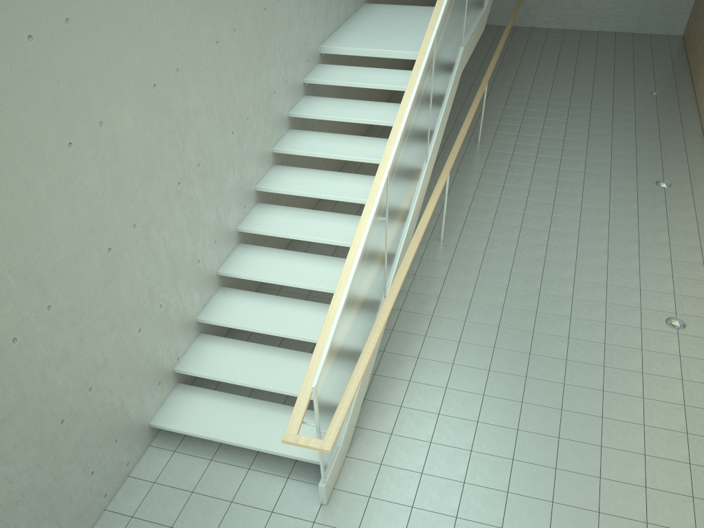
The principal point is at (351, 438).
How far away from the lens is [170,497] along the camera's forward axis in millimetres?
4360

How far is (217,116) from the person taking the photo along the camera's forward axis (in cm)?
468

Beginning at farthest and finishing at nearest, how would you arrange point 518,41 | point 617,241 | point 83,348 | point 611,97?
point 518,41 > point 611,97 > point 617,241 > point 83,348

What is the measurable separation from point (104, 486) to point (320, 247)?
3736mm

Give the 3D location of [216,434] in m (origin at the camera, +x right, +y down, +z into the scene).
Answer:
(-1.05, -0.03, 4.53)

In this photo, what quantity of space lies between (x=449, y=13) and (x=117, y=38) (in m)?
3.02

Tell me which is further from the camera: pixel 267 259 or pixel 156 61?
pixel 267 259

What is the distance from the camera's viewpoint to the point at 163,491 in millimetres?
4396

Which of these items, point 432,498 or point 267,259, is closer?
point 432,498

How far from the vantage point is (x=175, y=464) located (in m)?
4.57

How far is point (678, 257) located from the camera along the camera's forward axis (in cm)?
629

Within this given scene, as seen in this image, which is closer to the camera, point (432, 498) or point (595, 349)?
point (432, 498)

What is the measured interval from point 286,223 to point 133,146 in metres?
1.81

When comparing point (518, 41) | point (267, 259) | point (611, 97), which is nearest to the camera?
point (267, 259)

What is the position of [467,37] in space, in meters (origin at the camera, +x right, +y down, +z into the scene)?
(1.21, -4.23, 6.16)

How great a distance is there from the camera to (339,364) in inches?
152

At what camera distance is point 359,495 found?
14.2ft

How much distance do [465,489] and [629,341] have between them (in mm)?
2388

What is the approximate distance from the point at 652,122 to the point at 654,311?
15.7ft

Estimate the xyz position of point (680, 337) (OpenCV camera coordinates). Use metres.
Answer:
(3.05, -0.94, 5.42)

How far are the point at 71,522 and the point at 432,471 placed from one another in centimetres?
259

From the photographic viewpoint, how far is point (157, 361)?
457 centimetres

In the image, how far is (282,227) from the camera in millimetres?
5351
